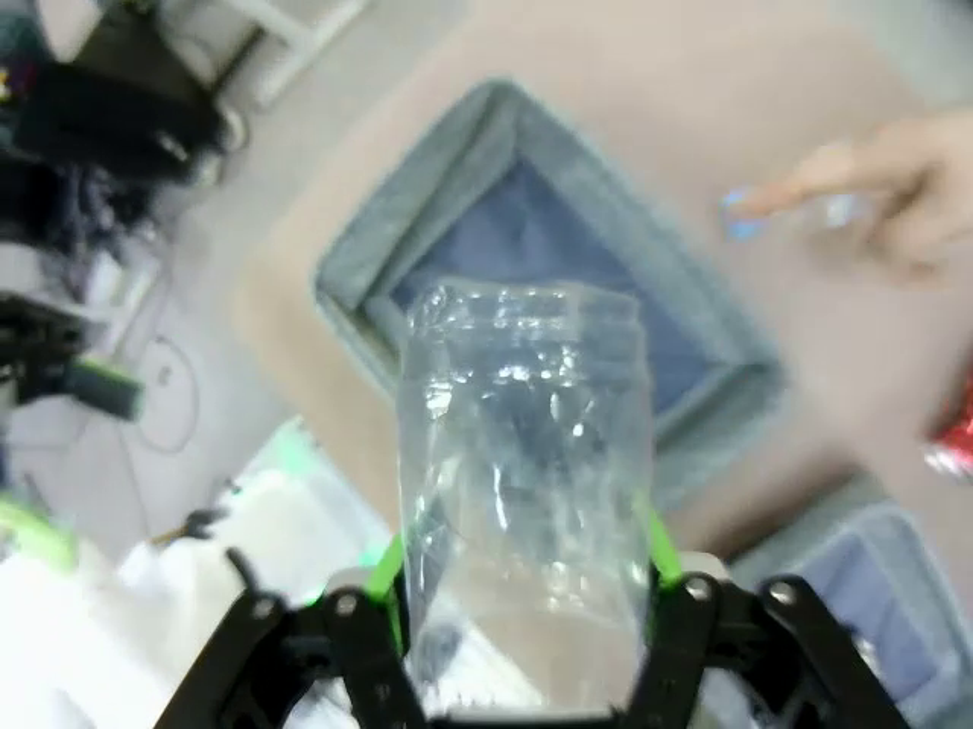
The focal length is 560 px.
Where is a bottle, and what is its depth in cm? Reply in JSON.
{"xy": [525, 403], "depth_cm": 11.1}
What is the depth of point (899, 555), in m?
0.340
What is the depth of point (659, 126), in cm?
38.3
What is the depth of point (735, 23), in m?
0.354
